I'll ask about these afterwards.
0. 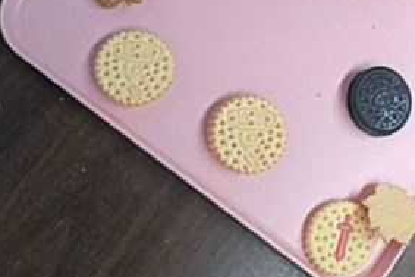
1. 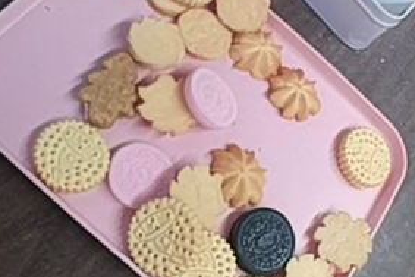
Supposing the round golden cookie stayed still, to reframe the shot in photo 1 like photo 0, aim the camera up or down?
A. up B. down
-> B.
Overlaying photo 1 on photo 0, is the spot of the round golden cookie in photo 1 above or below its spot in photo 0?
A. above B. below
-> B.
